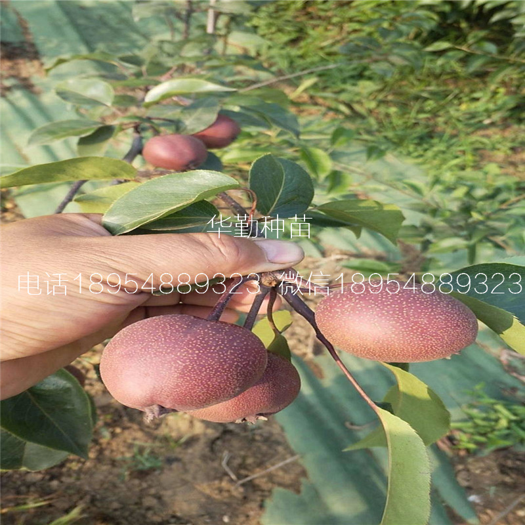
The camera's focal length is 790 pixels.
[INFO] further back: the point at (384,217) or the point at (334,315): the point at (384,217)
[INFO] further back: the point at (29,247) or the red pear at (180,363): the point at (29,247)
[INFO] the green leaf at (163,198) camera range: 302 mm
